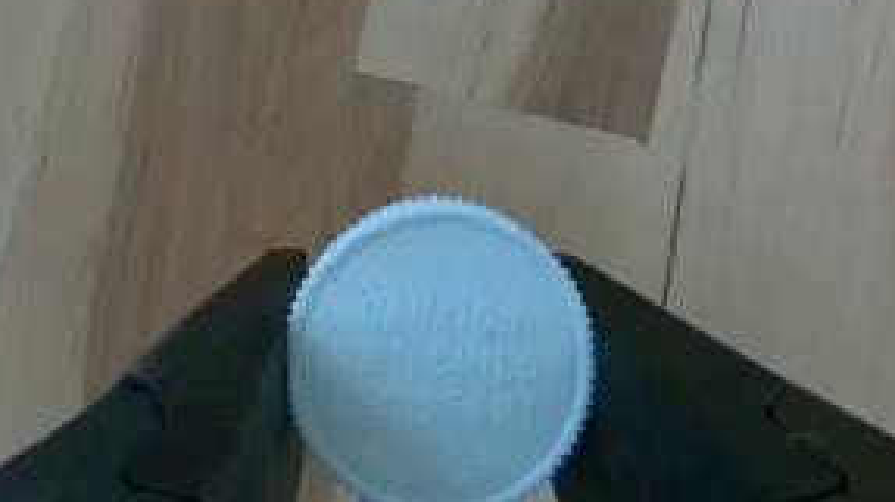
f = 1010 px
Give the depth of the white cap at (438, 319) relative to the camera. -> 8.7 centimetres or so.
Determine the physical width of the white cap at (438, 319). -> It's about 2.6 centimetres across.
